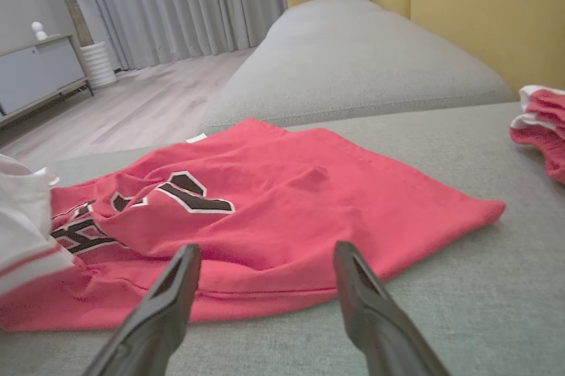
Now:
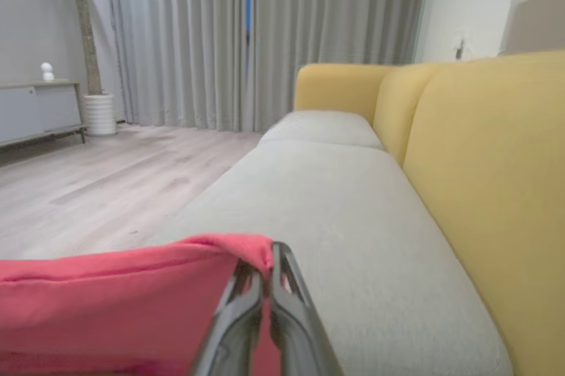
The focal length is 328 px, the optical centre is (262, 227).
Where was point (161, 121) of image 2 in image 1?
[155, 59]
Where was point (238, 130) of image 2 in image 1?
[234, 49]
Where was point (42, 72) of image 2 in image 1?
[34, 31]
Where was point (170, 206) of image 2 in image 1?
[197, 121]
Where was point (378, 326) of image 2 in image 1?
[411, 82]
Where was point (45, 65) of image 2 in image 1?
[35, 24]
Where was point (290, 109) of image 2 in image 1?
[283, 10]
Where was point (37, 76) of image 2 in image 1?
[32, 37]
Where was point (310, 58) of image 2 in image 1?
out of view
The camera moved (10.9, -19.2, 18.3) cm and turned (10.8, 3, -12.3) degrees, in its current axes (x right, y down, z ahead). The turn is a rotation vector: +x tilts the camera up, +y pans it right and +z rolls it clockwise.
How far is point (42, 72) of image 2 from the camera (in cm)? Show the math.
Same point in image 1: (34, 31)
Lens distortion: too large to triangulate
Depth ≈ 254.9 cm
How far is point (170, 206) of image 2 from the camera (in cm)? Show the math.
Same point in image 1: (197, 121)
Lens distortion: small
With the camera's turn undone = (197, 121) rotated by (-10.8, -3, 12.3) degrees = (199, 172)
Disparity in y = 172 − 206 = -34 px
Pixels from centre = 172 − 227 = -55 px
Depth = (focal length × move down − pixels from centre × move ahead) / disparity = (328 × (-19.2) − (-55) × 18.3) / (-34) = (-6297.6 − (-1006.5)) / (-34) = -5291.1 / (-34) = 155.6 cm
